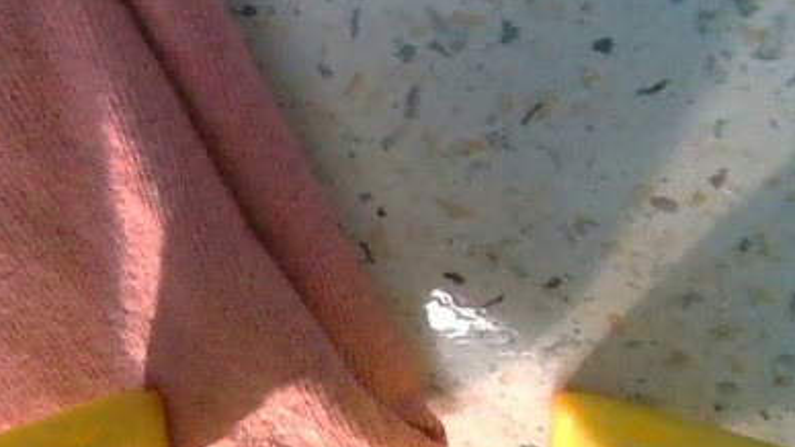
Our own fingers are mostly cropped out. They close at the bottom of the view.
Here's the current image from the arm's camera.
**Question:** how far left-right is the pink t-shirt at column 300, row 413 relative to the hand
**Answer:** 6 millimetres left

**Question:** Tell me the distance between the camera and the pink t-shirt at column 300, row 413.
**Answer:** 92 millimetres

